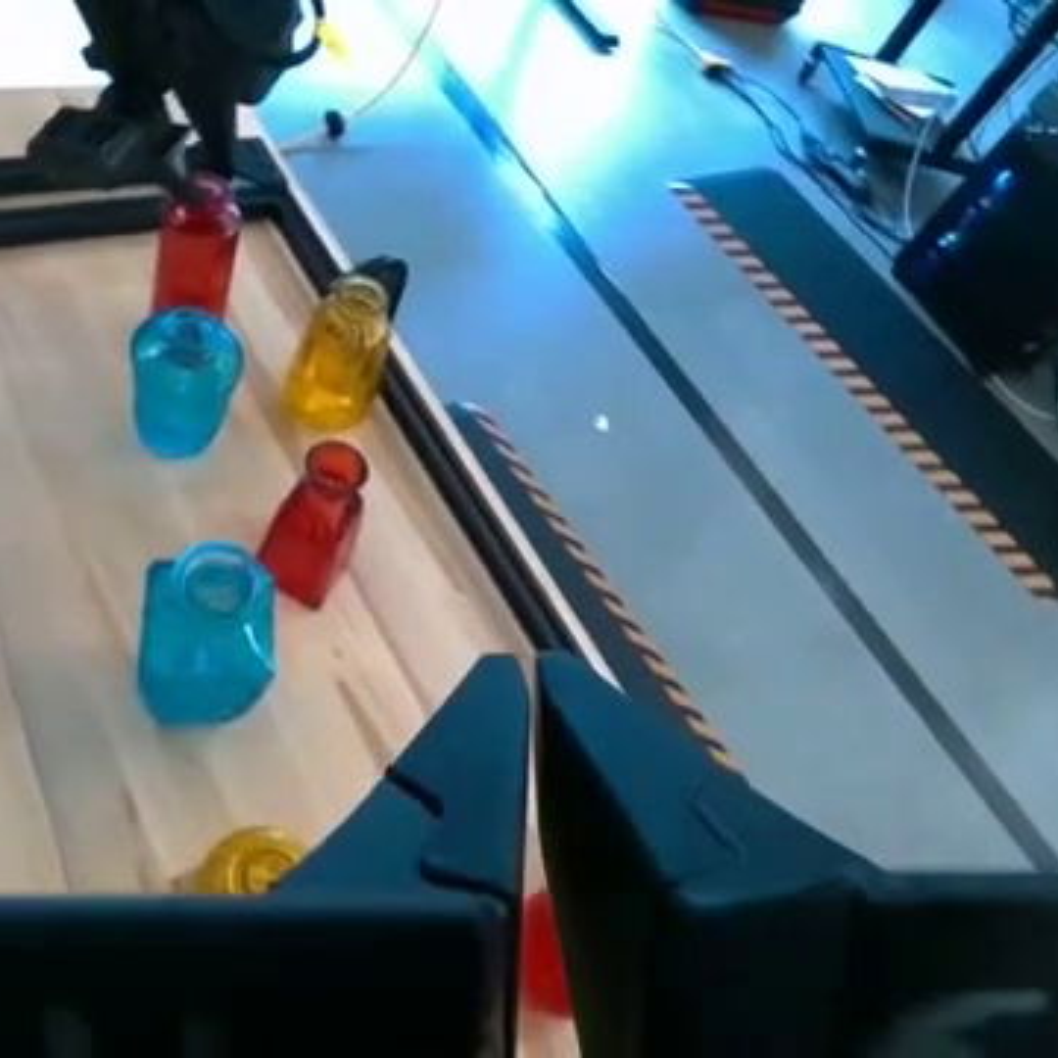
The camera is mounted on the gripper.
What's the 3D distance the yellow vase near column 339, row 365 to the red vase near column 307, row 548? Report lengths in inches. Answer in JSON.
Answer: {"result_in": 5.8}
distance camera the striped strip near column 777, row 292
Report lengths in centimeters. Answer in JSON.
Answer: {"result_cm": 258.9}
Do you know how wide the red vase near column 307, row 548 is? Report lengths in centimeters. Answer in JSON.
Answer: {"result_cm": 4.8}
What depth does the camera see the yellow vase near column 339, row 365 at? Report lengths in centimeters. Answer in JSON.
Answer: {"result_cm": 65.5}
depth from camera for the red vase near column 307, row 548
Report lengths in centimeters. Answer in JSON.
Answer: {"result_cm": 57.6}
